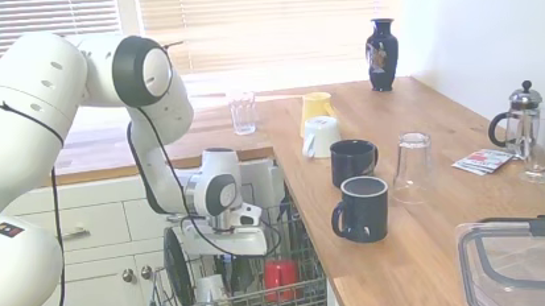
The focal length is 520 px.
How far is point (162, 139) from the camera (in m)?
0.919
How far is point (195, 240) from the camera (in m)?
1.210
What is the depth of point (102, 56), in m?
0.714
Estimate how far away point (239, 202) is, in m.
1.187
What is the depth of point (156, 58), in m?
0.719
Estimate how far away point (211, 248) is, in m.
1.212
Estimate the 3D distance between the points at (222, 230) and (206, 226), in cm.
4.3
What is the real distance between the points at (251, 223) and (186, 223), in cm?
16.4
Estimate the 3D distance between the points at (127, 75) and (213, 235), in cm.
57.8
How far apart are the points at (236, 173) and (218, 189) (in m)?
0.110
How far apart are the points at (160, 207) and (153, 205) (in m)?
0.015
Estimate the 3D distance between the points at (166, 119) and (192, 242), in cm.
41.8
